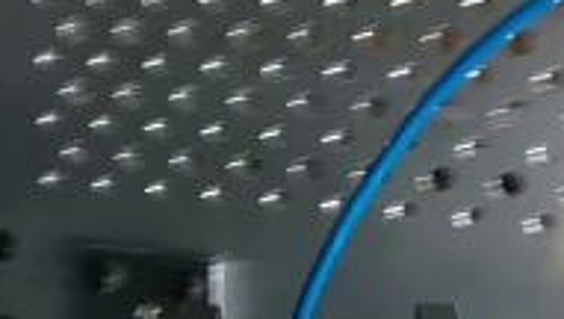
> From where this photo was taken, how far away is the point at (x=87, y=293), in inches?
11.7 in
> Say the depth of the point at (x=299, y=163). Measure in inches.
10.7 in
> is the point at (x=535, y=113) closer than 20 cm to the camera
no
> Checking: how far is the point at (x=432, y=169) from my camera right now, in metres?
0.259 m
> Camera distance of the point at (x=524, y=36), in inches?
9.8 in
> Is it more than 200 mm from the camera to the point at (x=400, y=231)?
yes
